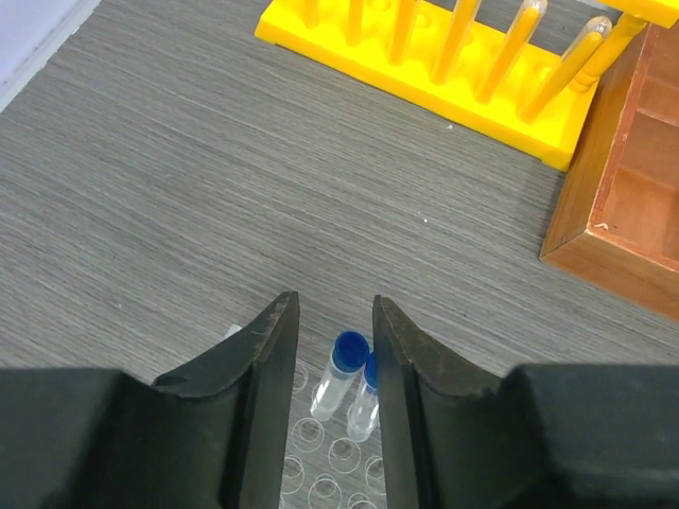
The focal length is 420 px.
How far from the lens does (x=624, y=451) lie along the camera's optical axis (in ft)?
0.102

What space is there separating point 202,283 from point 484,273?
0.547 ft

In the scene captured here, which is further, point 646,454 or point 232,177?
point 232,177

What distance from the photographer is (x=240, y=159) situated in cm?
26.7

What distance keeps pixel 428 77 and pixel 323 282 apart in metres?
0.152

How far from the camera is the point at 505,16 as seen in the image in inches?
12.30

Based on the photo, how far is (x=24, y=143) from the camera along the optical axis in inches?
10.48

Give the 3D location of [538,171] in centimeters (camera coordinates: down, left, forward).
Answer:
(-5.6, -13.1, 27.1)

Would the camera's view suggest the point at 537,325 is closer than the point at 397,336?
No

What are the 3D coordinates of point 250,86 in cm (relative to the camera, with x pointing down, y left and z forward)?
(-11.7, 6.1, 28.6)

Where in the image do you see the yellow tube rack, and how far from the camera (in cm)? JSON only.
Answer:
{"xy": [446, 66], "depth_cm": 25.5}

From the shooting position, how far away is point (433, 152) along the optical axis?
273 mm

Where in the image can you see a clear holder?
(309, 435)

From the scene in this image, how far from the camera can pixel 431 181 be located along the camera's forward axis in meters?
0.267

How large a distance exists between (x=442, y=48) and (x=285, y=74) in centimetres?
10.9

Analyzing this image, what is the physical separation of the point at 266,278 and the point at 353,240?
0.057 meters

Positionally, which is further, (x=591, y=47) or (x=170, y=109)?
(x=170, y=109)

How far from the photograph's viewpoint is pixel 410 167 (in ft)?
0.884

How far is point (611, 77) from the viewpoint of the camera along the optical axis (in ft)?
0.873
